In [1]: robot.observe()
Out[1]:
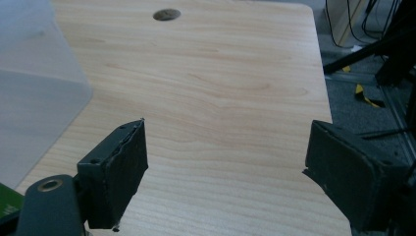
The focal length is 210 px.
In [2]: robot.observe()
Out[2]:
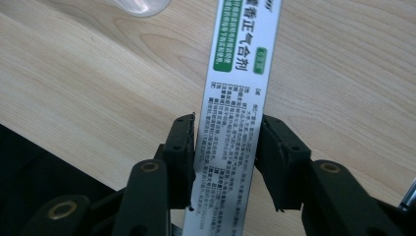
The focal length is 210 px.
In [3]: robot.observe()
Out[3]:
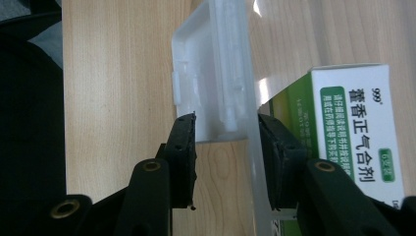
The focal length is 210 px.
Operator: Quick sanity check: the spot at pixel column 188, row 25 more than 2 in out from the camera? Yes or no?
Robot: yes
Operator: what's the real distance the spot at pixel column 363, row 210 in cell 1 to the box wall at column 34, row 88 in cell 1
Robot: 9 in
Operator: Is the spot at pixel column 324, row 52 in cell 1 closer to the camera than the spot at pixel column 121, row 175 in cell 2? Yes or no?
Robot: no
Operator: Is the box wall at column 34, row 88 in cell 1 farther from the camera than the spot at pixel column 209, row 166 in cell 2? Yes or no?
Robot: yes
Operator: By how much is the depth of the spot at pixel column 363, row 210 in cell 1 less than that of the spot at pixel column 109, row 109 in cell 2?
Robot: 5 in
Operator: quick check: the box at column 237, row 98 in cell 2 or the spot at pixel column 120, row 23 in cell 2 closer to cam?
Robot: the box at column 237, row 98 in cell 2
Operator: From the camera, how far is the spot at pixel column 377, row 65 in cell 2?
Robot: 7 in
